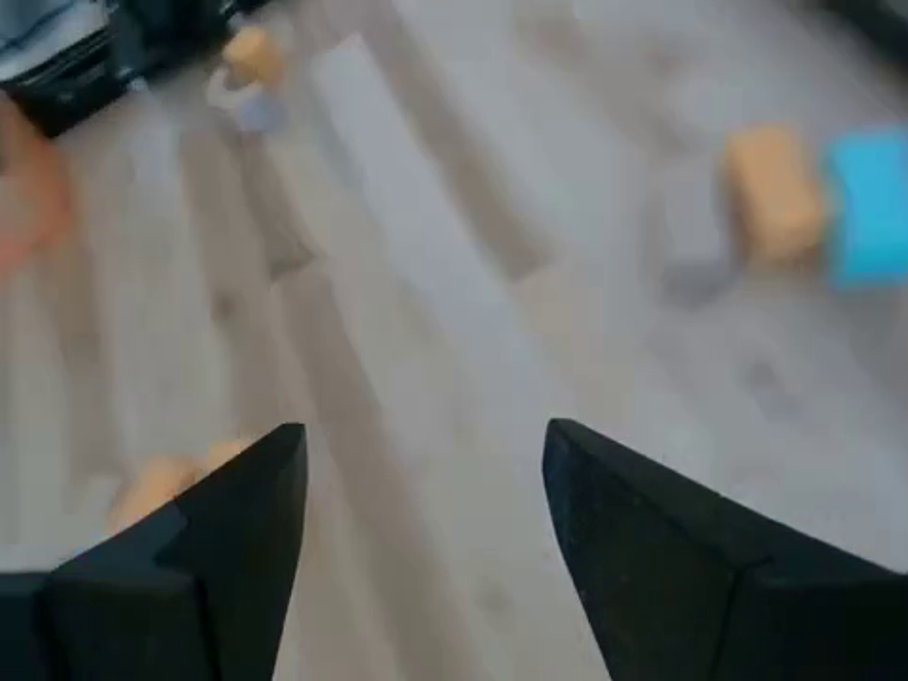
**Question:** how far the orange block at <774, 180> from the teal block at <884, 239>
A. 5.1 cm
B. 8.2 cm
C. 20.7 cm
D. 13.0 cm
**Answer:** A. 5.1 cm

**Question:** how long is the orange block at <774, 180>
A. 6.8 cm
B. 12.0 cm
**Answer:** A. 6.8 cm

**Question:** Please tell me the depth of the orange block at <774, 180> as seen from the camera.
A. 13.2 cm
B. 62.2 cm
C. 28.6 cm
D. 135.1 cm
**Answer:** C. 28.6 cm

